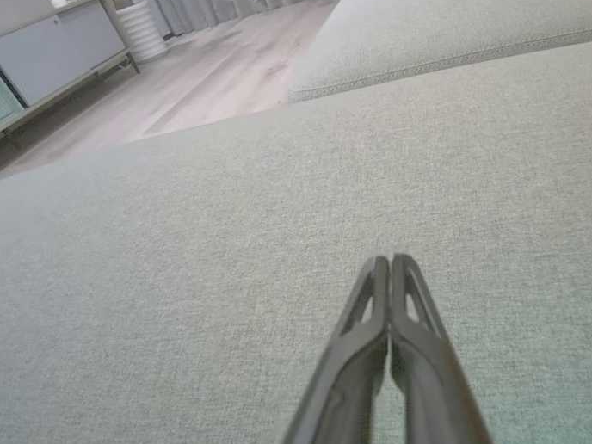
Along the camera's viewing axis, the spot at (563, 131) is 24.1cm out.
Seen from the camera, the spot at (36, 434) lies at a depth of 22.8cm.
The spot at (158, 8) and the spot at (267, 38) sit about 165.7cm from each other.
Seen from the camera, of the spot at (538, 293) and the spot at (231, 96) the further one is the spot at (231, 96).
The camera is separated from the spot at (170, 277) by 27.1cm.
